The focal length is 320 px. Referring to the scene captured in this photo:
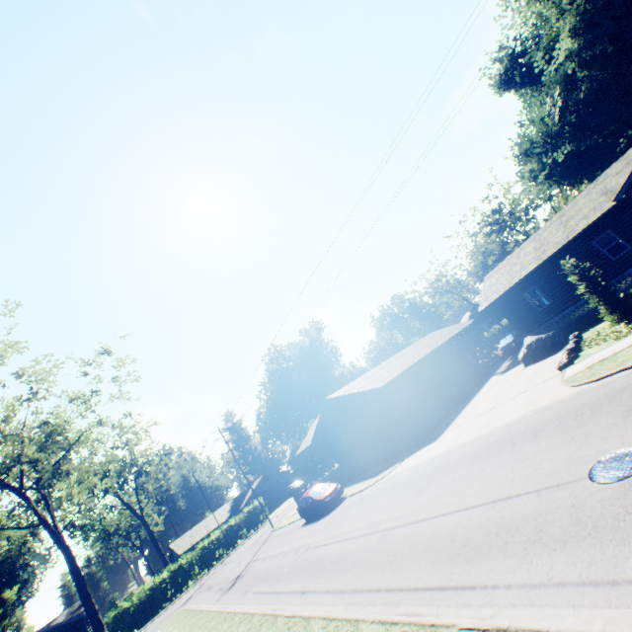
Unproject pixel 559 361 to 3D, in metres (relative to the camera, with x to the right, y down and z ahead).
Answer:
(11.01, 2.08, 14.30)

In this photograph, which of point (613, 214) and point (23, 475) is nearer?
point (613, 214)

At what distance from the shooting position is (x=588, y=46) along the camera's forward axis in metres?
27.2

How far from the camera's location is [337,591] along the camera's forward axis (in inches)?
387

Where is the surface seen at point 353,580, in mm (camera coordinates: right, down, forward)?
(1143, 8150, 9750)

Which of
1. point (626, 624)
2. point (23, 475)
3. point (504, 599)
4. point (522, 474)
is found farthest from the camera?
point (23, 475)

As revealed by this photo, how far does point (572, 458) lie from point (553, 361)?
11055 mm

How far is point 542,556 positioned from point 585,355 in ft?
39.0

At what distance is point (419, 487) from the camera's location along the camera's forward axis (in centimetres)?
1323

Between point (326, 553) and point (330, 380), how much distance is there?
63966mm

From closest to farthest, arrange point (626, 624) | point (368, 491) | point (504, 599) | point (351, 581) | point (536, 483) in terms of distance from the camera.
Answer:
1. point (626, 624)
2. point (504, 599)
3. point (536, 483)
4. point (351, 581)
5. point (368, 491)

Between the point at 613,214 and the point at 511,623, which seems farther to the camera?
the point at 613,214

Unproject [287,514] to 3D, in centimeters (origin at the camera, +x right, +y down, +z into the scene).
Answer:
(-302, 2133, 3388)

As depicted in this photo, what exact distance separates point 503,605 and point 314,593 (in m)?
7.97

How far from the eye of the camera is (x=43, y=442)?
1903 cm

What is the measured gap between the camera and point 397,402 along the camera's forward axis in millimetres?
25750

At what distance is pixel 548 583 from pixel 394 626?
10.5ft

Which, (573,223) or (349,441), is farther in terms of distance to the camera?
(349,441)

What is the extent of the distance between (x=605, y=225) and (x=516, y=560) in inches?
848

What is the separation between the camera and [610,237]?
2628cm

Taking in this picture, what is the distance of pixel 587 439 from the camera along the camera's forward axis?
25.7 ft

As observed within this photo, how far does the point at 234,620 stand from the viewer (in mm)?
13742

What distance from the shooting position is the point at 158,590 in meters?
36.1
